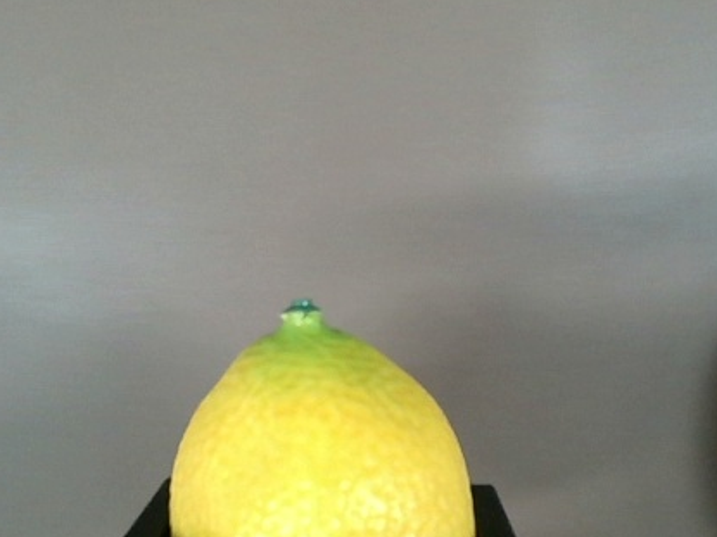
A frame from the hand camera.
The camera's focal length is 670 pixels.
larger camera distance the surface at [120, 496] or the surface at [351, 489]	the surface at [120, 496]
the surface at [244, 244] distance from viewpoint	268 mm
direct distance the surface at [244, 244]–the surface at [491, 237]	100 mm
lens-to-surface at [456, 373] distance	275 mm
